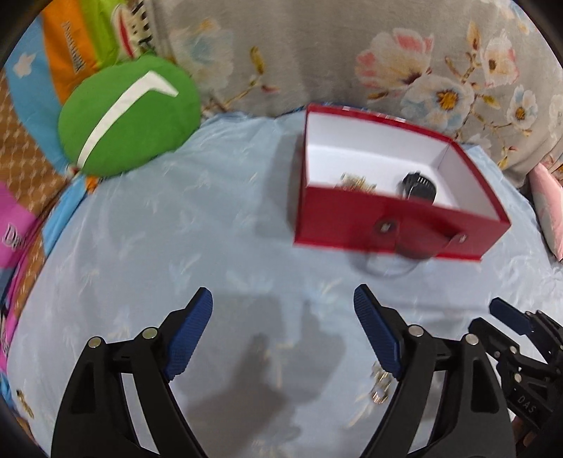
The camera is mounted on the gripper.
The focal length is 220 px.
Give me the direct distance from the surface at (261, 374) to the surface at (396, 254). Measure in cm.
21.7 cm
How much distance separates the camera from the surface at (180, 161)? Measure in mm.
384 mm
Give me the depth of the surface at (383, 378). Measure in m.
0.156 m
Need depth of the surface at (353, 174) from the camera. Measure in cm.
35.8 cm
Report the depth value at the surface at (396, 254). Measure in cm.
25.7 cm
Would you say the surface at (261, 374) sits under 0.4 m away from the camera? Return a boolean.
true
